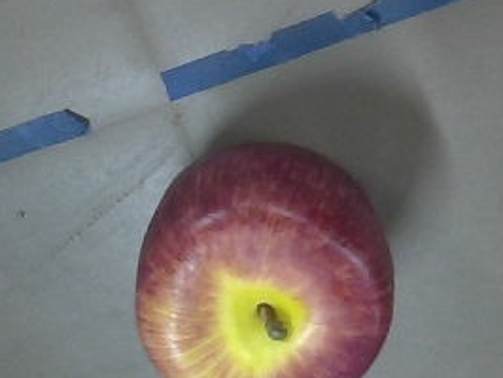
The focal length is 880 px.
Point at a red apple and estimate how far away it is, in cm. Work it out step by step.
Pixel: (265, 269)
Edge pixels: (138, 280), (392, 280)
Size in the image = 392 − 138 = 254 px
Real size ≈ 6.8 cm
Distance from the camera = focal length × real size ÷ size in the image = 880 × 6.8 ÷ 254 = 23.6 cm
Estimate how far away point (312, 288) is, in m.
0.232
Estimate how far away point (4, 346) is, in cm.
31.8
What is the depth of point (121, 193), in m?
0.295
